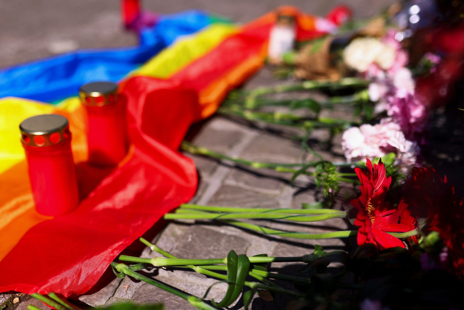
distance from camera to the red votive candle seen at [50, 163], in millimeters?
About 622 millimeters.
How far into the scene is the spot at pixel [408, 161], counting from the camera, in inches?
About 24.2 inches.
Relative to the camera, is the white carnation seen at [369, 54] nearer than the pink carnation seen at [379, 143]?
No.
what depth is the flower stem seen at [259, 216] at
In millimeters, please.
About 611 millimeters.
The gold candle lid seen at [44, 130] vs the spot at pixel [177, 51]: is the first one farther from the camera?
No.
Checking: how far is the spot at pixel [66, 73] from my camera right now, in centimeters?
About 103.1 centimeters.
